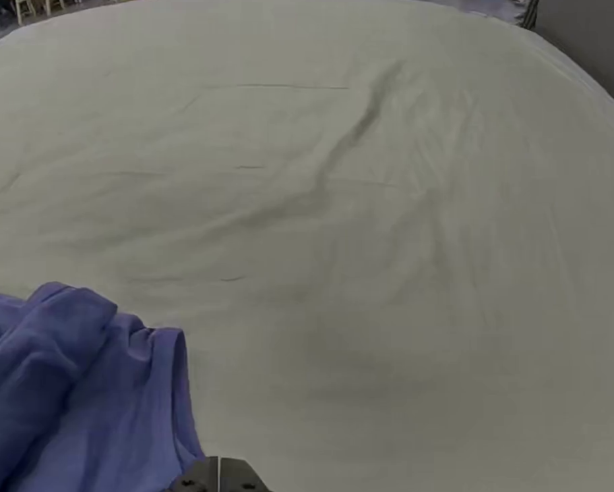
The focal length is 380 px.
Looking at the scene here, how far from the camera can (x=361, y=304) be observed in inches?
11.08

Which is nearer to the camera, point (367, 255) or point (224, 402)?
point (224, 402)

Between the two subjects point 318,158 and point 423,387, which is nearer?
point 423,387

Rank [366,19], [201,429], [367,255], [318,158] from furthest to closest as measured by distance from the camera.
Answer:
[366,19], [318,158], [367,255], [201,429]

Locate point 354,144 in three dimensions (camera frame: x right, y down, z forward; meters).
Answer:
(0.056, -0.113, 0.427)

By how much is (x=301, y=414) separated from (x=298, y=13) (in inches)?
36.91

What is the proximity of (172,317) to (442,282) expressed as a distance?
21.2 cm

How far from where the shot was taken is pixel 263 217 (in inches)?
13.26

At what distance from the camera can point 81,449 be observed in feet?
0.582

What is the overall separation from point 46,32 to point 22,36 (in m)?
0.155

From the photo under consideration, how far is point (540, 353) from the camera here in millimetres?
264

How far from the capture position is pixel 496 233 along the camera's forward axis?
34.8cm

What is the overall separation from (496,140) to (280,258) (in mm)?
356

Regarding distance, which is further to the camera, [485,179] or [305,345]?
[485,179]

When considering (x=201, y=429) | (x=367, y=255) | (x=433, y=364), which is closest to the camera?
(x=201, y=429)

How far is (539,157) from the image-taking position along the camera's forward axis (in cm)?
46.1

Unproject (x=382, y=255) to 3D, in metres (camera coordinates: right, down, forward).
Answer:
(0.062, 0.007, 0.316)

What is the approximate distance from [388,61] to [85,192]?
53.6cm

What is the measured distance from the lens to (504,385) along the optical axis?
24.4 centimetres

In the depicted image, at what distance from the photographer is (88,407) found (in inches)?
7.80

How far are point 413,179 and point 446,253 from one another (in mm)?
101

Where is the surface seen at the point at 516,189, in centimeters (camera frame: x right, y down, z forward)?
(23.9, -6.9, 40.2)

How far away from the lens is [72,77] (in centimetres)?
60.1
